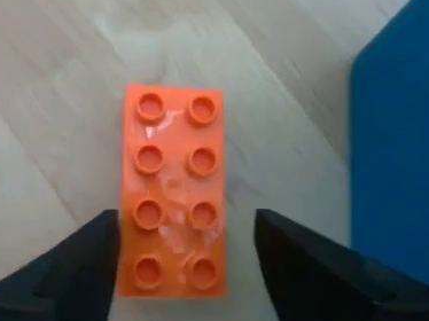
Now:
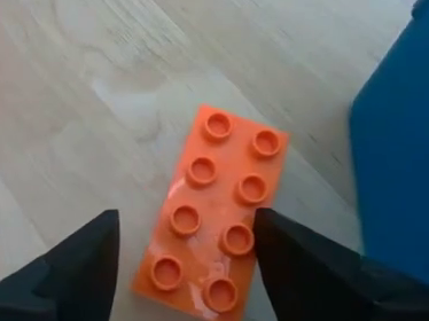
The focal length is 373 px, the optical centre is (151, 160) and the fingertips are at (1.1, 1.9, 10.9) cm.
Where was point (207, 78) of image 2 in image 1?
[215, 22]
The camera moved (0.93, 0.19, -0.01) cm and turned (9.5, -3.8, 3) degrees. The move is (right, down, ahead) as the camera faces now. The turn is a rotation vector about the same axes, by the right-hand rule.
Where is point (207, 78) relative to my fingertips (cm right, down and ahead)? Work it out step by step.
In image 1: (215, 22)
Lens distortion: small
Without the rotation = (215, 22) rotated by (-9.5, 3.8, -3) degrees = (232, 84)
Shift in x = 232 - 207 = 25 px
Pixels from centre = 232 - 151 = 81 px
Depth = (focal length × move right - pixels from centre × move ahead) / shift = (373 × 0.93 - 81 × (-0.01)) / 25 = (346.89 - (-0.81)) / 25 = 347.7 / 25 = 13.9 cm
Right of the camera = (x - centre x) × depth / focal length = (207 - 151) × 13.9 / 373 = 2.1 cm
Down from the camera = (y - centre y) × depth / focal length = (78 - 160) × 13.9 / 373 = -3.1 cm
From the fingertips = (right, down, depth) - fingertips = (2.1, -3.1, 13.9) - (1.1, 1.9, 10.9) = (1.0, -5.0, 3.0) cm
Would closing now pinch that exact spot? no
